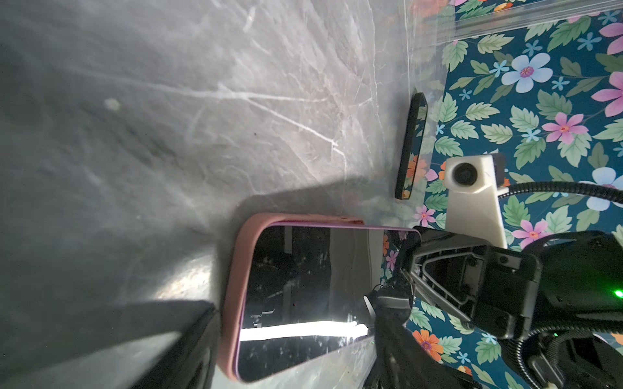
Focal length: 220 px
In this picture, how far from the camera is the point at (235, 369)? Report lengths in cm.
=> around 9.1 centimetres
the point at (174, 54) further than 5.3 centimetres from cam
=> yes
Say the depth of the point at (285, 299). Report lengths in cm.
=> around 10.9 centimetres
The point at (490, 119) vs the point at (241, 99), which is nearer the lens?
=> the point at (241, 99)
Give me the direct distance from the point at (241, 99) to the point at (235, 369). Report lengths in cm.
=> around 10.6 centimetres
From this vantage point, how far off is the point at (311, 376)? Report lengths in cm.
=> around 19.3 centimetres
Report the depth value at the point at (503, 138). Report lengths in cm.
=> around 56.7 centimetres
